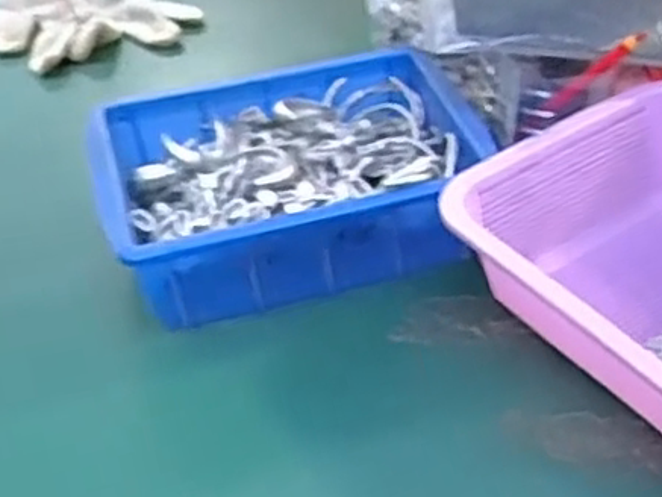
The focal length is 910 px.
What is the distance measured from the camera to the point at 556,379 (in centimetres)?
52.8

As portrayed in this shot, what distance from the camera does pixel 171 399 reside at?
1.775 feet

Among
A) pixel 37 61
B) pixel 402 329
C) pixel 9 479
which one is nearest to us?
pixel 9 479

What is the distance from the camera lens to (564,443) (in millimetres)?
493

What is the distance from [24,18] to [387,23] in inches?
14.40

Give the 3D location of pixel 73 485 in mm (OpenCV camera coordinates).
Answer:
(-137, 129, 510)

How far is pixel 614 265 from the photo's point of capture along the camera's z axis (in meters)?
0.591

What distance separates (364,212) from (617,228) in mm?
175

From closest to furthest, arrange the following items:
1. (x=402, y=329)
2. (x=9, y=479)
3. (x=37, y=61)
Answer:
(x=9, y=479)
(x=402, y=329)
(x=37, y=61)

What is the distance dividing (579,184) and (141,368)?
30.0 centimetres

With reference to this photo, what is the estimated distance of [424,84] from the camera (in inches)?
26.90

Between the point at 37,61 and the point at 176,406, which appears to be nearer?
the point at 176,406

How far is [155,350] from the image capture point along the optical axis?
0.581 m

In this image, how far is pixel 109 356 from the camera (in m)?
0.589

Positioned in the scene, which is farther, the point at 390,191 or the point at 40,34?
the point at 40,34

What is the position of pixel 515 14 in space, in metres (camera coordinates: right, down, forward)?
(0.120, -0.149, 0.599)

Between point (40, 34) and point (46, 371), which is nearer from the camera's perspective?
point (46, 371)

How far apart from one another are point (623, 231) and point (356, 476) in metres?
0.260

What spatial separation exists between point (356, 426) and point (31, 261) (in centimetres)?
29.1

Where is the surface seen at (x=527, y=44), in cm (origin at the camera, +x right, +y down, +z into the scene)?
(12.3, -12.5, 57.5)

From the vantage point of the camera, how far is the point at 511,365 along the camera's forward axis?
0.540 meters

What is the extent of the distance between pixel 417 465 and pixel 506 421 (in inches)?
2.39

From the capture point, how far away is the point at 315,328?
1.903ft
